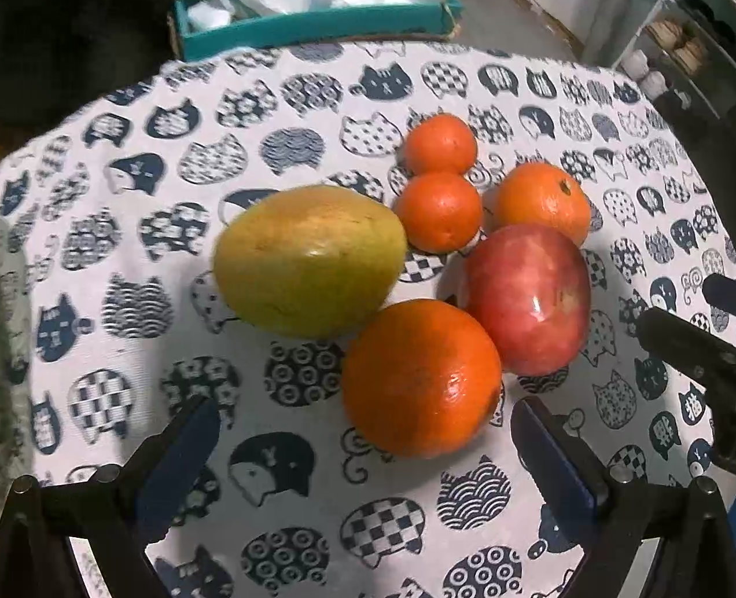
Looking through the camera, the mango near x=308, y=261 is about 0.119 metres away.
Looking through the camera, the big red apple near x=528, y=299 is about 0.136 metres away.
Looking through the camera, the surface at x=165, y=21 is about 0.353 metres away.
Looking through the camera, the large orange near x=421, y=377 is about 0.123 metres away.
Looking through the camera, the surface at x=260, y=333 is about 0.168 metres away.
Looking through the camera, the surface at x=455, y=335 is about 0.129 metres away.
